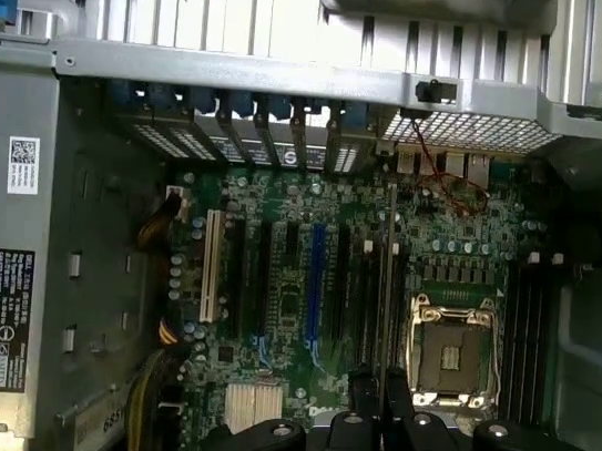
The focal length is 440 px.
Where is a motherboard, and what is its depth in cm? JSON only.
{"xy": [291, 294], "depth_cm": 35.0}
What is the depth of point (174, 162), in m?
0.342
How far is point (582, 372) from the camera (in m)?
0.333
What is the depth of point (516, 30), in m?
0.383
